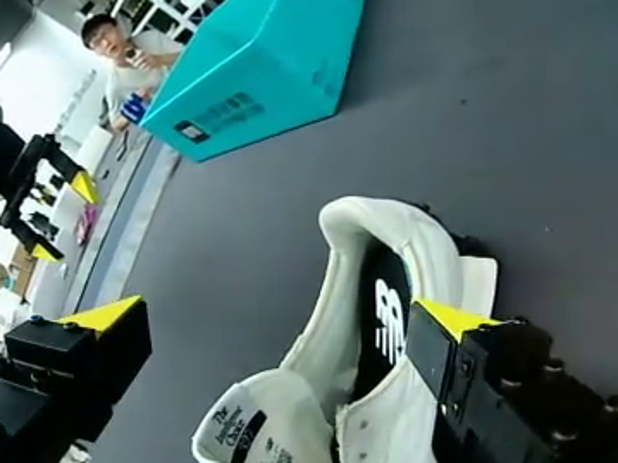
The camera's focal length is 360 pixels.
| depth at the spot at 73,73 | 362.8 cm. |
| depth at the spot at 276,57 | 36.3 cm. |
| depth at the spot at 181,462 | 35.2 cm. |
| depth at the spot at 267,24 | 35.2 cm. |
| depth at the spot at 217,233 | 51.1 cm. |
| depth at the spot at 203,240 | 53.3 cm. |
